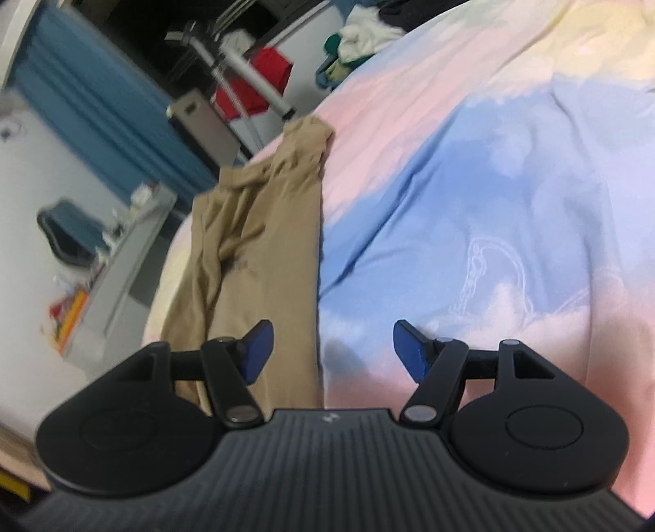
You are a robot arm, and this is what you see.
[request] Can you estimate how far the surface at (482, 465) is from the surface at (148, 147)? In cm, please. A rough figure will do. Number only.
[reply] 205
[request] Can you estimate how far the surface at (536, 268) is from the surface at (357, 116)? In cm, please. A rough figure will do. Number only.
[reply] 37
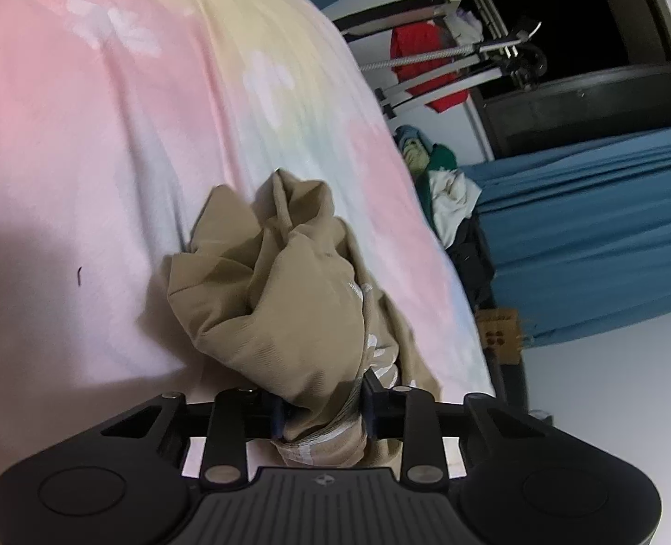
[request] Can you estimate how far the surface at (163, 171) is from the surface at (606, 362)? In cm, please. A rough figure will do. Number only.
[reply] 244
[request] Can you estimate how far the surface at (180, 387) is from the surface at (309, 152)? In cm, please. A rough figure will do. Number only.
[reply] 24
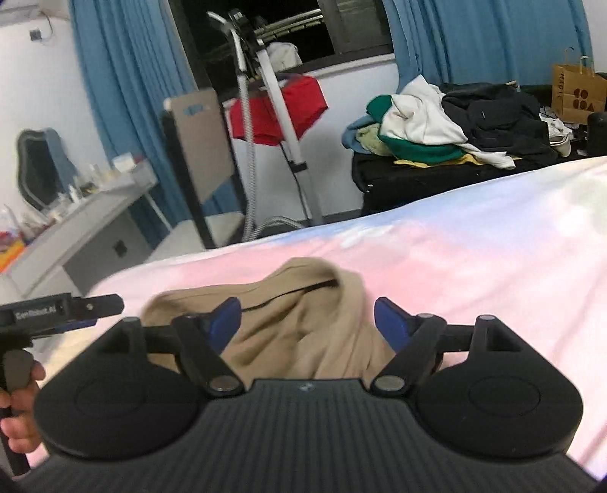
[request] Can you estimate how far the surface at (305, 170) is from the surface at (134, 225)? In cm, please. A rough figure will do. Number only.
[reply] 138
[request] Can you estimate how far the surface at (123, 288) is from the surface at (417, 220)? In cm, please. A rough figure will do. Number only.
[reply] 45
